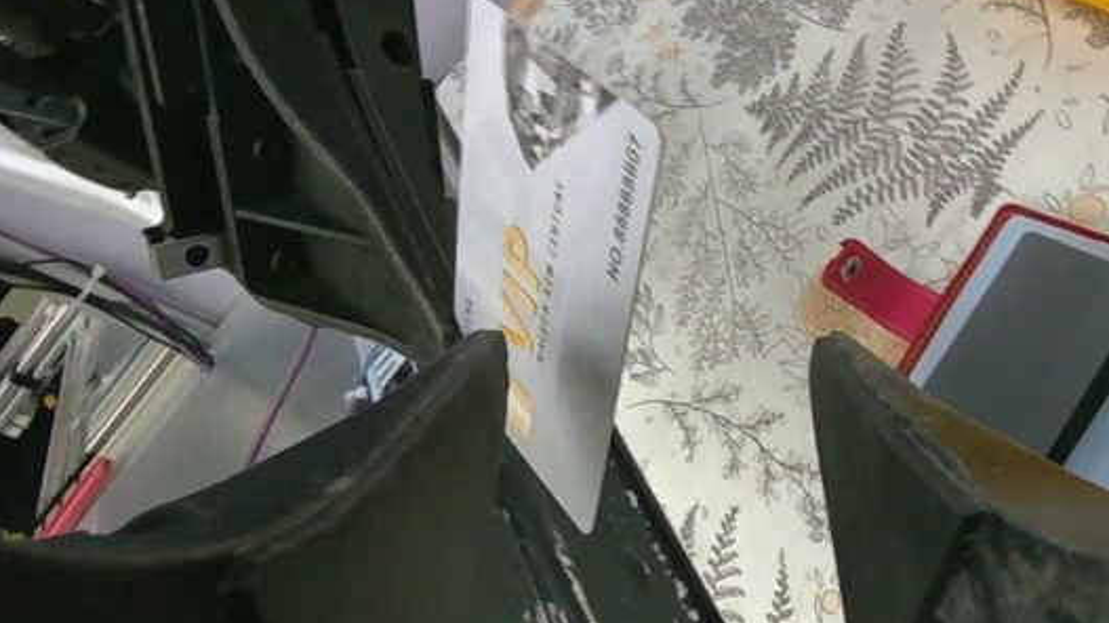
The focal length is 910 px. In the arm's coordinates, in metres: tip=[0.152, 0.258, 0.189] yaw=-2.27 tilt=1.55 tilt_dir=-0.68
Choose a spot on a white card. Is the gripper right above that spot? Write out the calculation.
White card: pixel (558, 144)
Going straight down, the gripper lands at: (658, 349)
Gap right in the image ≈ 0.001 m
Gap up in the image ≈ 0.027 m
Image right, in the arm's axes = (cos(yaw), sin(yaw)) = (cos(-2.27), sin(-2.27)) = (-0.644, -0.765)
Image up, in the arm's axes = (-sin(yaw), cos(yaw)) = (0.765, -0.644)
Move = gap right × image right + gap up × image up = 0.001 × (-0.644, -0.765) + 0.027 × (0.765, -0.644) = (0.020, -0.018) m
Goal = tip + move = (0.152, 0.258) + (0.020, -0.018) = (0.172, 0.240) m
Length of the move = √(0.020² + (-0.018)²) = 0.027 m
Lined up (within 0.02 m)? 0.027 ≥ 0.02, so no
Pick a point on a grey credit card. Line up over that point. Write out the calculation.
Grey credit card: pixel (1046, 342)
Going straight down, the gripper lands at: (658, 349)
Gap right in the image ≈ 0.015 m
Gap up in the image ≈ 0.075 m
Image right, in the arm's axes = (cos(yaw), sin(yaw)) = (cos(-2.27), sin(-2.27)) = (-0.644, -0.765)
Image up, in the arm's axes = (-sin(yaw), cos(yaw)) = (0.765, -0.644)
Move = gap right × image right + gap up × image up = 0.015 × (-0.644, -0.765) + 0.075 × (0.765, -0.644) = (0.048, -0.060) m
Goal = tip + move = (0.152, 0.258) + (0.048, -0.060) = (0.200, 0.198) m
Length of the move = √(0.048² + (-0.060)²) = 0.077 m
Lined up before the move (within 0.02 m)? 0.077 ≥ 0.02, so no
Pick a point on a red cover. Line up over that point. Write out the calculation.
Red cover: pixel (861, 278)
Going straight down, the gripper lands at: (658, 349)
Gap right in the image ≈ -0.037 m, ignoring height (the point only appears right of the landing spot because of the viewpoint)
Gap up in the image ≈ 0.118 m
Image right, in the arm's axes = (cos(yaw), sin(yaw)) = (cos(-2.27), sin(-2.27)) = (-0.644, -0.765)
Image up, in the arm's axes = (-sin(yaw), cos(yaw)) = (0.765, -0.644)
Move = gap right × image right + gap up × image up = -0.037 × (-0.644, -0.765) + 0.118 × (0.765, -0.644) = (0.114, -0.048) m
Goal = tip + move = (0.152, 0.258) + (0.114, -0.048) = (0.266, 0.210) m
Length of the move = √(0.114² + (-0.048)²) = 0.124 m
Lined up before the move (within 0.02 m)? 0.124 ≥ 0.02, so no
